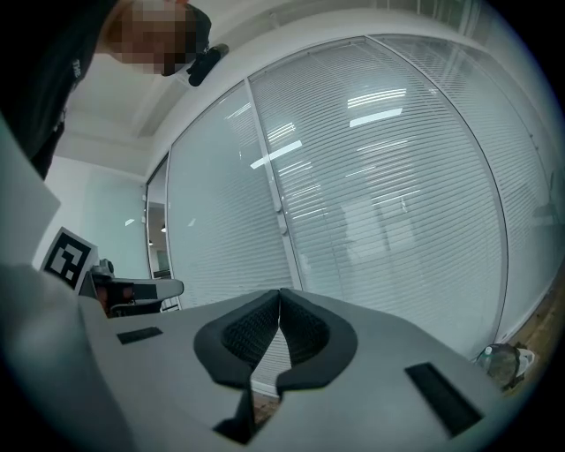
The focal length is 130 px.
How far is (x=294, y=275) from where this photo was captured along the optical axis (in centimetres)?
53.6

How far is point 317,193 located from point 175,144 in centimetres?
159.6

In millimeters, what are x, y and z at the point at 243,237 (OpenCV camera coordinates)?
(-194, 67, 648)

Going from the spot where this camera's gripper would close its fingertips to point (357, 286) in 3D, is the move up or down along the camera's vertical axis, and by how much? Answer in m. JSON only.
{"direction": "down", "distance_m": 0.188}

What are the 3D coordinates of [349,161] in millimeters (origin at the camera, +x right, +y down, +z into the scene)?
(269, -252, 477)

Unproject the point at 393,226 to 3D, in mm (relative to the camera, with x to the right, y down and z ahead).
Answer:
(405, 10, 406)

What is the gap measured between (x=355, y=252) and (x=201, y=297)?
0.967 metres

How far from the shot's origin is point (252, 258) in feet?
2.043

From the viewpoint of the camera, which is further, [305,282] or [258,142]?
[258,142]

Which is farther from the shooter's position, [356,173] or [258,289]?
[258,289]

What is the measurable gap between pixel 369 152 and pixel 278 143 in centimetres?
41.7

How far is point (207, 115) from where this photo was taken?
0.893 metres

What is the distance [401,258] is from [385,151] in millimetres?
419

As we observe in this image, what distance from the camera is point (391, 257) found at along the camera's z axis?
0.402 metres

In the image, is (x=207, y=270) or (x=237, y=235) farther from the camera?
(x=207, y=270)

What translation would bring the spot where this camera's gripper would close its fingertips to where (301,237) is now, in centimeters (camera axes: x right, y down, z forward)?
(8.5, 0.5, 43.2)

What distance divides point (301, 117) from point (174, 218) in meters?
1.173

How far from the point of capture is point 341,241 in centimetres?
47.9

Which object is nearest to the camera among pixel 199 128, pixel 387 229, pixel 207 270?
pixel 387 229

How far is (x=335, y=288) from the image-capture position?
1.562ft

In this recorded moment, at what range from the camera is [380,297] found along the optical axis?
408 millimetres

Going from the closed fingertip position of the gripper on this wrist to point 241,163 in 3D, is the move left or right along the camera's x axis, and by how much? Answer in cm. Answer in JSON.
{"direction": "left", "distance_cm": 21.7}

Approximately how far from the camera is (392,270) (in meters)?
0.398

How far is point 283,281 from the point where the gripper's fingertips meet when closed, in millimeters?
494

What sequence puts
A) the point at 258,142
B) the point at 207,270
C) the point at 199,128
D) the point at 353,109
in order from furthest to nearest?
the point at 199,128, the point at 207,270, the point at 258,142, the point at 353,109

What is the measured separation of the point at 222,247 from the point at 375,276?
2.435 ft

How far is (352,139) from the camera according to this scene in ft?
1.543
